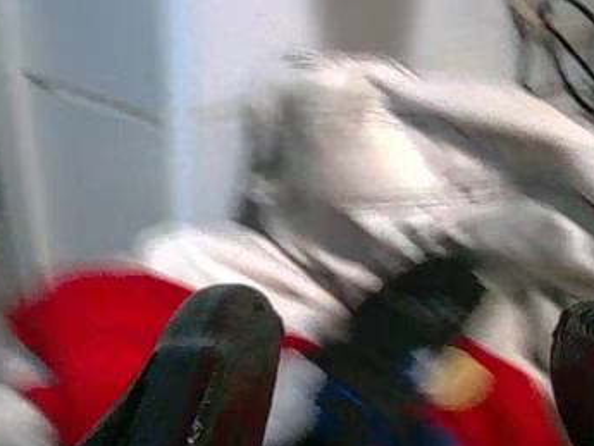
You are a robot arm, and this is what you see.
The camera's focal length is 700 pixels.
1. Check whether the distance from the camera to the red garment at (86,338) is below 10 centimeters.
No
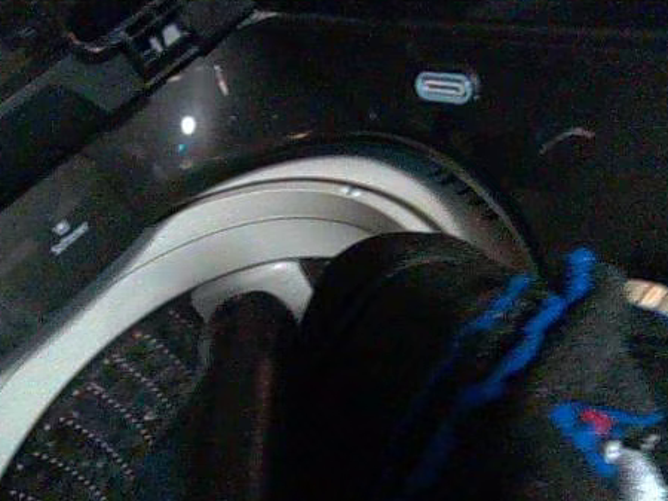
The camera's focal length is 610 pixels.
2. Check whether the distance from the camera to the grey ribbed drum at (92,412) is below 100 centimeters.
Yes
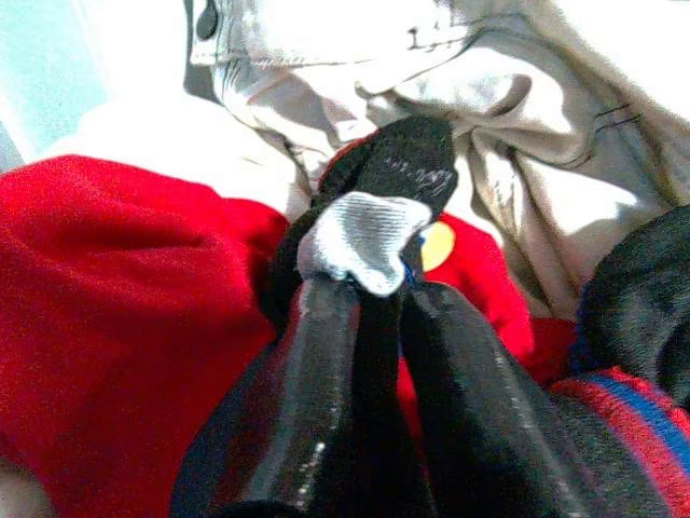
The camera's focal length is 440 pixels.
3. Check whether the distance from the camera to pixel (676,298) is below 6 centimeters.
No
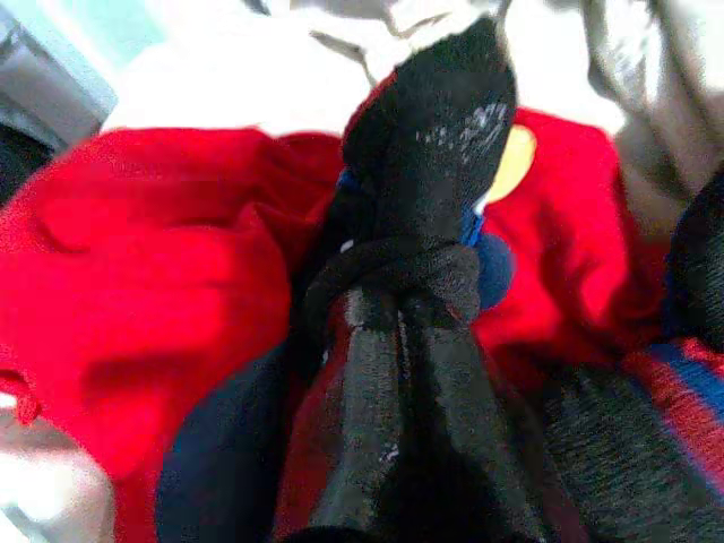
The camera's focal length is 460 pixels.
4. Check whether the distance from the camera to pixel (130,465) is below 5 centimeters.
No
